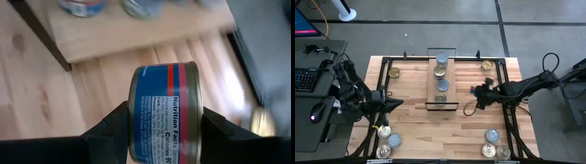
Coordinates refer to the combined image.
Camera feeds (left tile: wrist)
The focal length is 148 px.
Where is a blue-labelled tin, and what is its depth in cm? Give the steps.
Pixel: (164, 119)
Edge pixels: (128, 112), (202, 112)
Apparent size = 202 - 128 = 74 px
Physical size ≈ 4.2 cm
Depth = focal length · physical size / apparent size = 148 · 4.2 / 74 = 8.4 cm
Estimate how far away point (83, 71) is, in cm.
27.5
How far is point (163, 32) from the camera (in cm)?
29.4
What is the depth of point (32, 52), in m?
0.26
